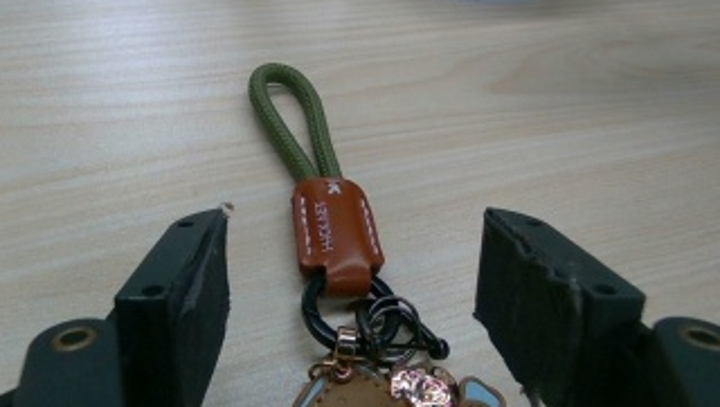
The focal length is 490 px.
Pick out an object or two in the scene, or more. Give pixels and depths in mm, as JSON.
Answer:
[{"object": "keychain", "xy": [334, 237], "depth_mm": 140}]

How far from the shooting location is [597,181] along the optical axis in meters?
0.200

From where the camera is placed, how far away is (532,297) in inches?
3.23

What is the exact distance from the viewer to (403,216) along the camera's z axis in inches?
6.57

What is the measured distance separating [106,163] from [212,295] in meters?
0.096

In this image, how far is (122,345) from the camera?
6.5 centimetres

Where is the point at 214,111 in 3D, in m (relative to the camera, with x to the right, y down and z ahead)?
(-0.055, -0.035, 0.182)

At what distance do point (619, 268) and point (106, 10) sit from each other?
0.766 ft

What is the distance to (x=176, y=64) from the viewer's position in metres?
0.197

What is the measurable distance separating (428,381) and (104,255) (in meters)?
0.095

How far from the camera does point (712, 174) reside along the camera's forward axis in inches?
8.59

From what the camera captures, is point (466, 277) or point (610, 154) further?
point (610, 154)

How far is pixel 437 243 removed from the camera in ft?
0.532

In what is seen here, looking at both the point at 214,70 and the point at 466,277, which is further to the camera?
the point at 214,70

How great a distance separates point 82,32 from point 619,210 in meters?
0.228

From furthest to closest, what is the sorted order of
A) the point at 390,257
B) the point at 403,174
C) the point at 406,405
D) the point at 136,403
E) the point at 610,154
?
1. the point at 610,154
2. the point at 403,174
3. the point at 390,257
4. the point at 406,405
5. the point at 136,403

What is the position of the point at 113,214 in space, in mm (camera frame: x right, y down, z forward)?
(-75, 3, 143)

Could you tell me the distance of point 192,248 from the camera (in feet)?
0.258
